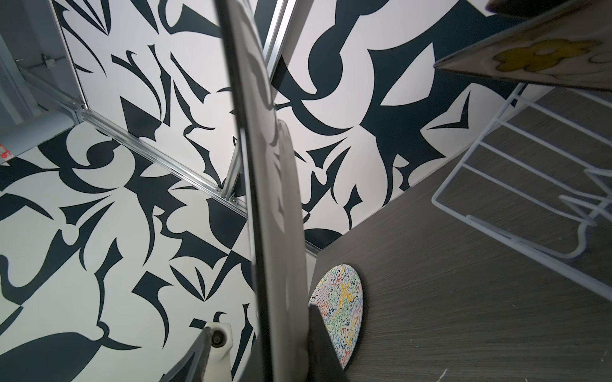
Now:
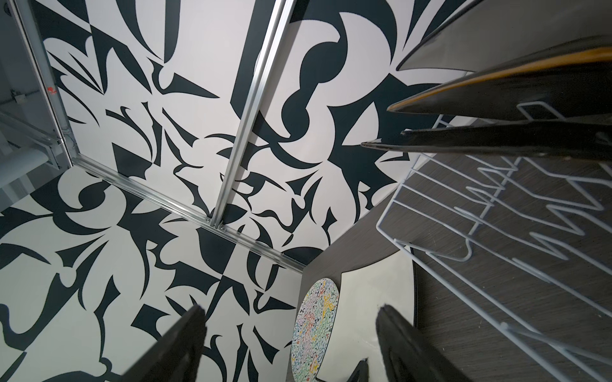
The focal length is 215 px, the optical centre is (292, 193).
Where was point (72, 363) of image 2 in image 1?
[68, 323]
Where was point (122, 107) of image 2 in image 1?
[128, 51]
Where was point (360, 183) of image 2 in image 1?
[398, 157]
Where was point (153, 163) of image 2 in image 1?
[162, 122]
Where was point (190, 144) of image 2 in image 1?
[201, 100]
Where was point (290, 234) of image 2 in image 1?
[306, 213]
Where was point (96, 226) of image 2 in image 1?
[102, 186]
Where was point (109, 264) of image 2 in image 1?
[113, 225]
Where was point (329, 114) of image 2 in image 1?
[369, 62]
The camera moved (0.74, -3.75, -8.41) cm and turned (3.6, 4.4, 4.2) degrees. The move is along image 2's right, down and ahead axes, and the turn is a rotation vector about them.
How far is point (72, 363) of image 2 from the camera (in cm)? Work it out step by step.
Match in image 1: (68, 323)
Lens distortion: small, but non-square pixels can throw off triangulation
Depth by eye ~ 50.4 cm
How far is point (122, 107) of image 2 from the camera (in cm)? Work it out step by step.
Match in image 1: (128, 51)
Lens distortion: small, but non-square pixels can throw off triangulation
Depth by eye ~ 59.9 cm
